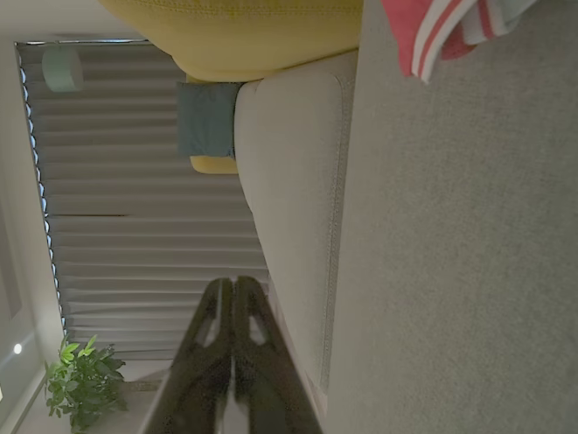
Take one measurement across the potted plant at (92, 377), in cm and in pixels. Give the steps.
Physical size ≈ 69.6 cm
Endpoints: (49, 410), (116, 359)
Apparent size = √((116 − 49)² + (410 − 359)²) = 84 px
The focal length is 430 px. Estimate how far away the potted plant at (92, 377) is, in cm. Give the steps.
Depth = focal length × physical size ÷ apparent size = 430 × 69.6 ÷ 84 = 356.3 cm
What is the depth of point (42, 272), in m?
4.082
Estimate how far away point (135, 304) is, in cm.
424.5
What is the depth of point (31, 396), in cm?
393.6
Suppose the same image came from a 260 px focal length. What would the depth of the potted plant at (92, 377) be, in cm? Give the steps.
Depth = focal length × physical size ÷ apparent size = 260 × 69.6 ÷ 84 = 215.4 cm
